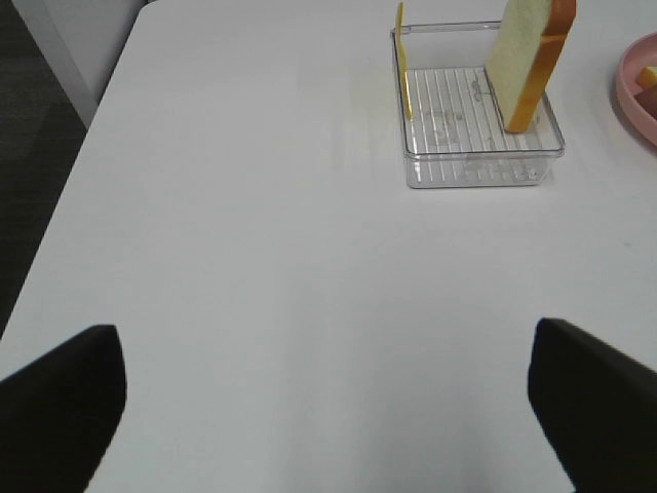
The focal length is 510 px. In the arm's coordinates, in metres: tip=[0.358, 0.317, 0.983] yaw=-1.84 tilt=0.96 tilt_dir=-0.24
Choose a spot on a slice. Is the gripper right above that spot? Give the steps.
Slice: at (535, 28)
Going straight down, the gripper lands at: (334, 490)
Offset right in the image ~ 0.174 m
Offset up in the image ~ 0.342 m
Image right, in the arm's axes = (cos(yaw), sin(yaw)) = (cos(-1.84), sin(-1.84)) = (-0.266, -0.964)
Image up, in the arm's axes = (-sin(yaw), cos(yaw)) = (0.964, -0.266)
Move = offset right * image right + offset up * image up = 0.174 * (-0.266, -0.964) + 0.342 * (0.964, -0.266) = (0.283, -0.259) m
Goal = tip + move = (0.358, 0.317) + (0.283, -0.259) = (0.641, 0.058) m
Length of the move = sqrt(0.283**2 + (-0.259)**2) = 0.384 m
Lined up (within 0.02 m)? 0.384 >= 0.02, so no
